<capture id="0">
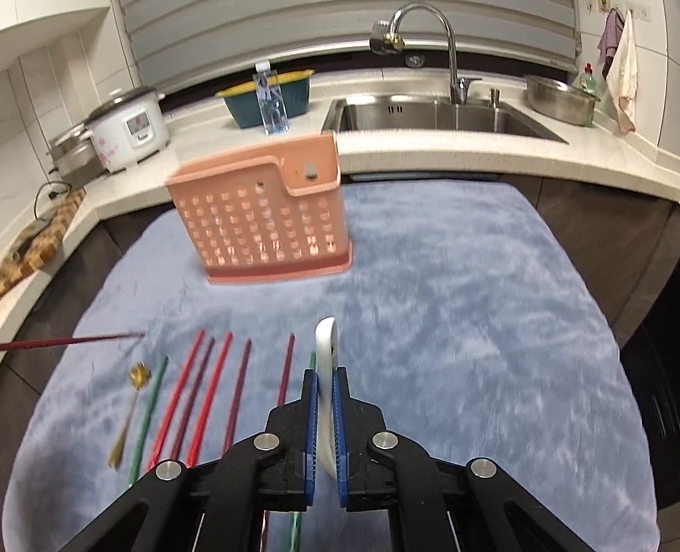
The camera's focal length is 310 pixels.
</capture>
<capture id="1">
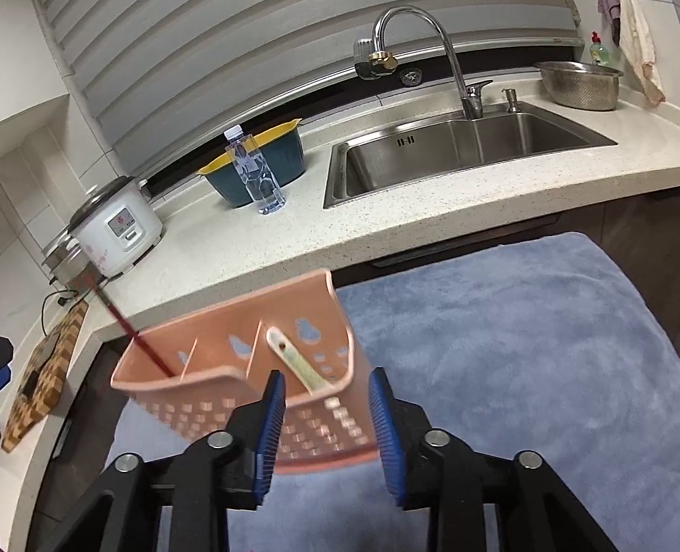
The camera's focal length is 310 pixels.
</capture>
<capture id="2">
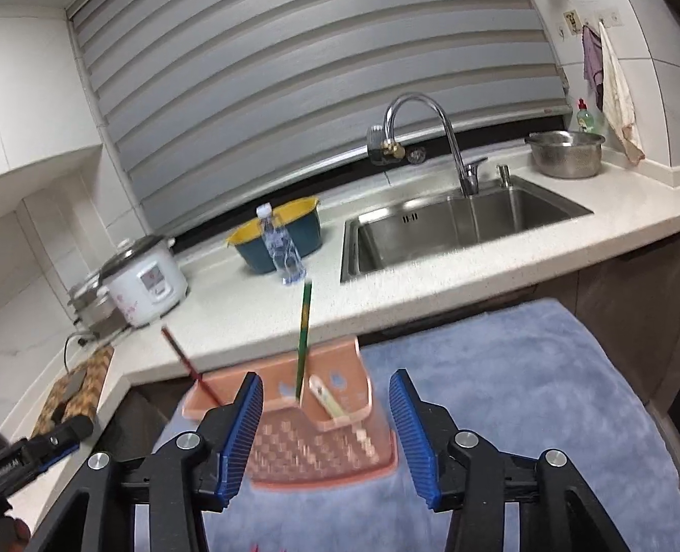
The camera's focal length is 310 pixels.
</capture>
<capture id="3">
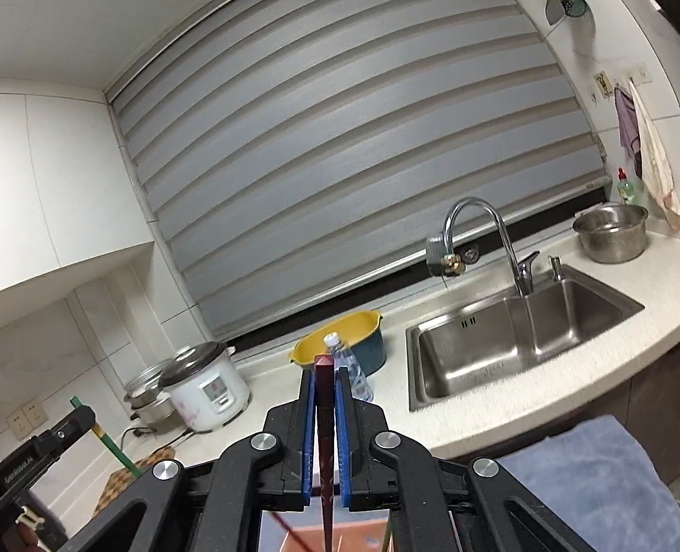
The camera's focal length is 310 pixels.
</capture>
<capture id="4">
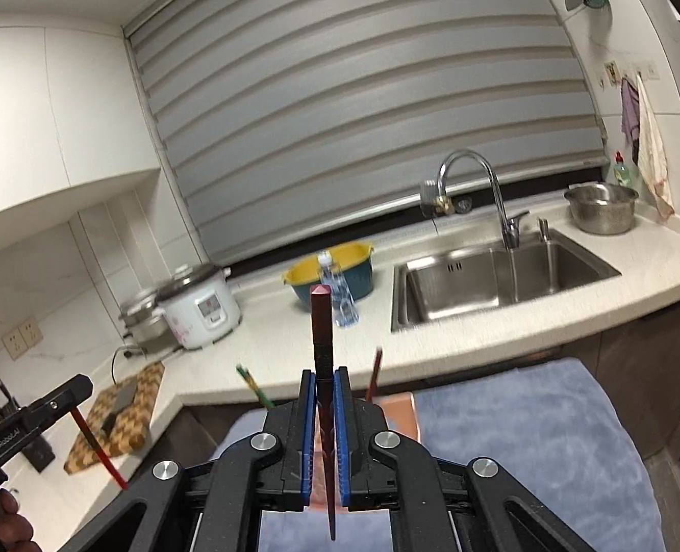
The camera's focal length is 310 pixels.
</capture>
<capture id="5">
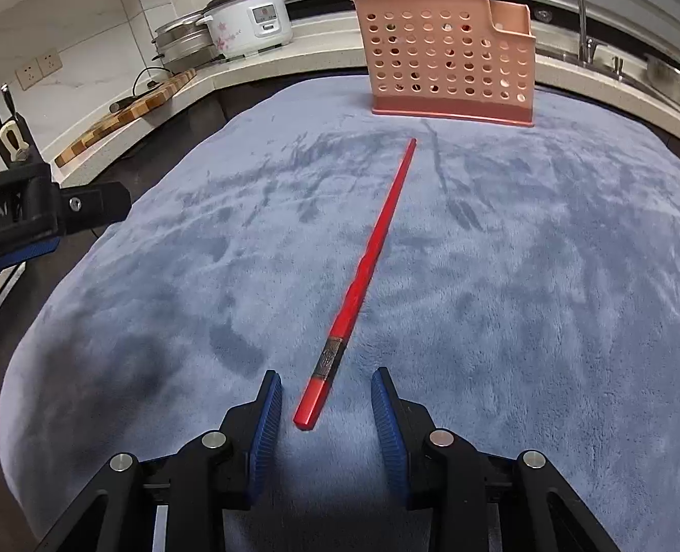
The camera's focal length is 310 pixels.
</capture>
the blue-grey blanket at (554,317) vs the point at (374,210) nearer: the blue-grey blanket at (554,317)
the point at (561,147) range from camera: 219 mm
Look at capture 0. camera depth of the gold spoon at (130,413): 241 mm
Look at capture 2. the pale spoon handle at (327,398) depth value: 297 mm
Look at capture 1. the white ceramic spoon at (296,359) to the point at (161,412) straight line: 117 mm
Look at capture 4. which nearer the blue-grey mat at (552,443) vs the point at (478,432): the blue-grey mat at (552,443)
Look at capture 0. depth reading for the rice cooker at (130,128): 678 mm
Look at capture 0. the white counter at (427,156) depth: 508 mm
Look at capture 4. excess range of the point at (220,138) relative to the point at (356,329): 327 mm
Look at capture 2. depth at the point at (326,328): 511 mm
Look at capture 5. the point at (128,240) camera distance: 222 mm
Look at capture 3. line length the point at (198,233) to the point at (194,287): 220 mm
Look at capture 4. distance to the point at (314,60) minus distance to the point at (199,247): -317 mm
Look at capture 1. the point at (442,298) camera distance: 332 mm
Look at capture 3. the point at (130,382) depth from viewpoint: 939 mm
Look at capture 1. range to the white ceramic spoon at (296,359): 213 mm
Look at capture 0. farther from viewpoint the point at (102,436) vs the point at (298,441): the point at (102,436)
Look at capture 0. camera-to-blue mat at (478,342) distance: 255 mm
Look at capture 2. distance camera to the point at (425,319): 497 mm
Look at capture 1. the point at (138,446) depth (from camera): 309 mm
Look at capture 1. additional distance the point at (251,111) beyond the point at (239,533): 646 mm
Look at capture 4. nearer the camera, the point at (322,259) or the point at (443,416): the point at (443,416)
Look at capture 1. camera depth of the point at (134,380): 206 mm
